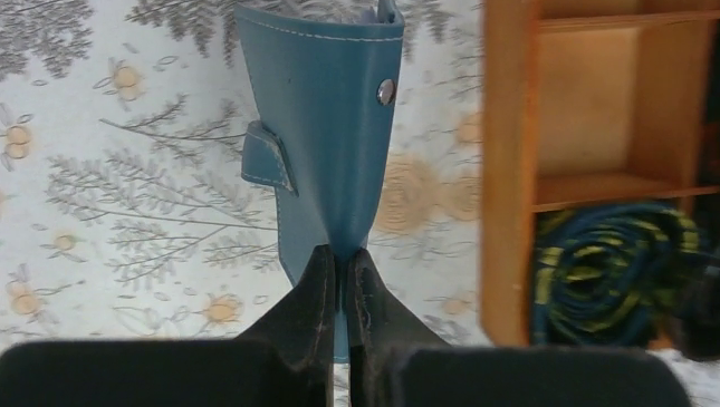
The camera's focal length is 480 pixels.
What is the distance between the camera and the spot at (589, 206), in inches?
Estimated at 9.1 in.
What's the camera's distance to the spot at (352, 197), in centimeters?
The depth is 13.4 cm.
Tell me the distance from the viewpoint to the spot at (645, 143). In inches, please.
Somewhere near 10.5 in.
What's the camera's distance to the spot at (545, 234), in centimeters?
The camera is 23.2 cm from the spot at (545, 234).
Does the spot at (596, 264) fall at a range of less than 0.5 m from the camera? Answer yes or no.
Yes
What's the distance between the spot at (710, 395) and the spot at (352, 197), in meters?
Somewhere around 0.352 m.
